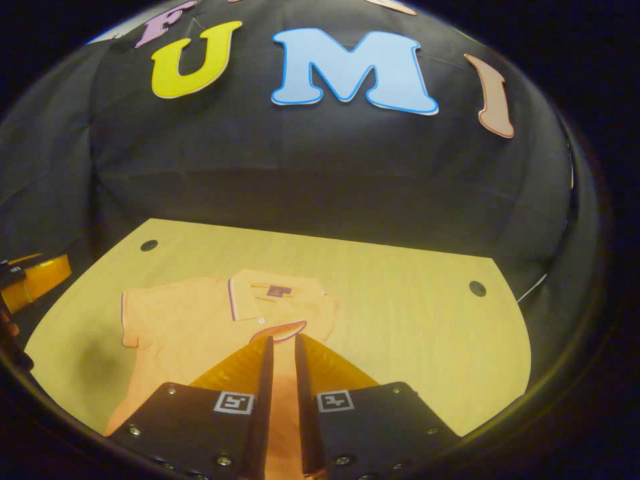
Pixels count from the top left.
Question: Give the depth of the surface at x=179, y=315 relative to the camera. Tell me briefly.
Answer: Approximately 29.7 cm.

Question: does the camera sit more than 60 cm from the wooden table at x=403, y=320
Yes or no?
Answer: no

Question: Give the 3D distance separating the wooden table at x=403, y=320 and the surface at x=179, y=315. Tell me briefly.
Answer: Around 41.1 cm, point to point.

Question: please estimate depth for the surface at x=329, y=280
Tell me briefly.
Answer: Maybe 44.8 cm.

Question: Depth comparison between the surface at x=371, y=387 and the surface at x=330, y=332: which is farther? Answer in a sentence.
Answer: I think the surface at x=330, y=332.

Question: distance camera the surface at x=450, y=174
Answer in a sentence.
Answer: The surface at x=450, y=174 sits about 46.1 cm away.

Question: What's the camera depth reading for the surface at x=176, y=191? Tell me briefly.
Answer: Roughly 57.1 cm from the viewpoint.

